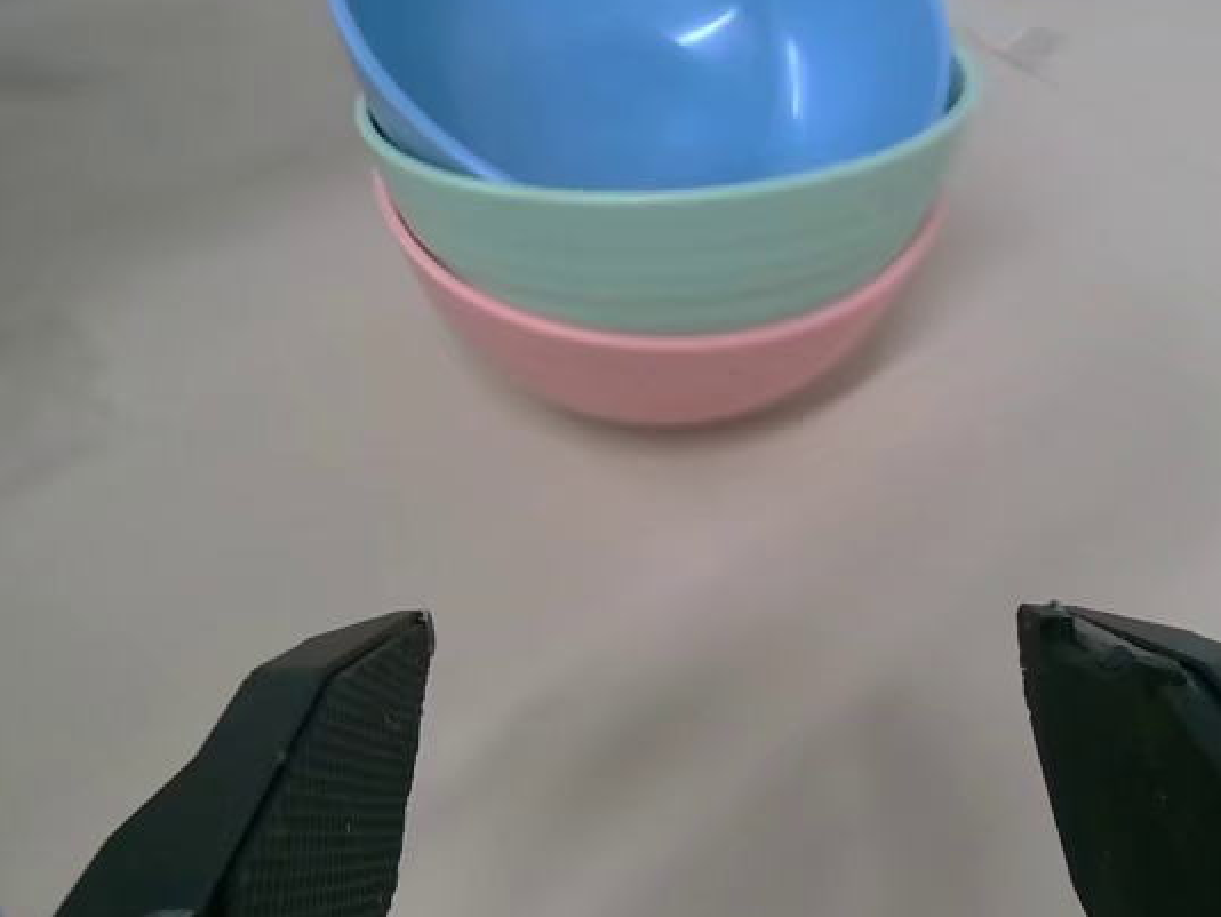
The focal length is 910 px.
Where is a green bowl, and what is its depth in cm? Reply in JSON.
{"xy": [703, 238], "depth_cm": 17.7}
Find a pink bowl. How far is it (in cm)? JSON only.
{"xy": [657, 355], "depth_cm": 19.5}
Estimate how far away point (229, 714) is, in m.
0.071
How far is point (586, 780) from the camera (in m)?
0.191
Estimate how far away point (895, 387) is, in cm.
25.6
